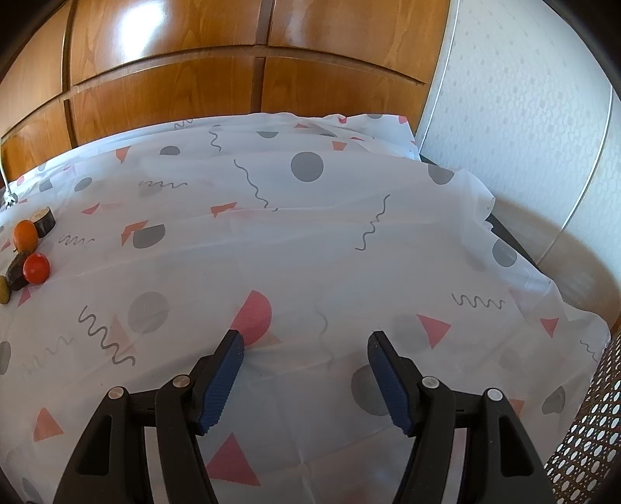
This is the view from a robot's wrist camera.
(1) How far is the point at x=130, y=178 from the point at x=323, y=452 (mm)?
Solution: 335 mm
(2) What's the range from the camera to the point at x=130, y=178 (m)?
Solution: 0.225 m
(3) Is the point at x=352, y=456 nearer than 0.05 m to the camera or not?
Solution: No
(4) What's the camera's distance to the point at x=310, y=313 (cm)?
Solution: 14.0 cm
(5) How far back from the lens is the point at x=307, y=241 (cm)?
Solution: 18.2 cm
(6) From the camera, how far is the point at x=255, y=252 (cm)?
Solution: 16.7 cm
